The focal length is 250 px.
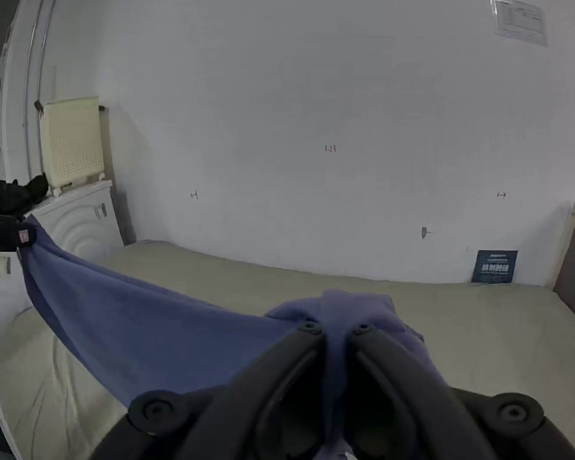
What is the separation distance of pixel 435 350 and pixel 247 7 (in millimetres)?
1292

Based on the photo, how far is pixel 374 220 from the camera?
2.720 feet

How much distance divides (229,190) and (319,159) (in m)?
0.40

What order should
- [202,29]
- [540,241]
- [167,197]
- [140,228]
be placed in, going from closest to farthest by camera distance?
[540,241]
[202,29]
[167,197]
[140,228]

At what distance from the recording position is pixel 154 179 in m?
1.19

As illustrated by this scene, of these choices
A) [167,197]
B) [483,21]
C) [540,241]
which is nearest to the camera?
[483,21]

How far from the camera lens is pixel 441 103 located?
596 mm

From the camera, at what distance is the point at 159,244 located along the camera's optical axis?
1257 millimetres

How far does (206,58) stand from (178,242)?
0.90 m

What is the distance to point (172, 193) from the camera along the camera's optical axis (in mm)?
1159

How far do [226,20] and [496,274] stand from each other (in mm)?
1458

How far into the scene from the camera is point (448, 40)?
0.50m

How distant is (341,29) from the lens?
61.9cm

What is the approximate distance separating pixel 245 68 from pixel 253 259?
0.78 metres

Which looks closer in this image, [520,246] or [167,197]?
[520,246]

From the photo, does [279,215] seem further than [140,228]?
No

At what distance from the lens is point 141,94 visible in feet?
3.41

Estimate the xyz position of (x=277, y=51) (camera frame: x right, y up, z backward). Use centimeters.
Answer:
(-6.5, 61.5, -72.5)

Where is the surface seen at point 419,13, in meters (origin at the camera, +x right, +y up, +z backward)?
(0.380, 0.684, -0.499)

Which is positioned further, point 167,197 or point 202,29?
point 167,197

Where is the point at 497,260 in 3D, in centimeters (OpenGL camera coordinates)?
(76.2, -13.6, -69.4)

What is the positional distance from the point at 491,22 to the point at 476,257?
85.4 cm

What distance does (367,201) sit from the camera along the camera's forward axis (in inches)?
32.07
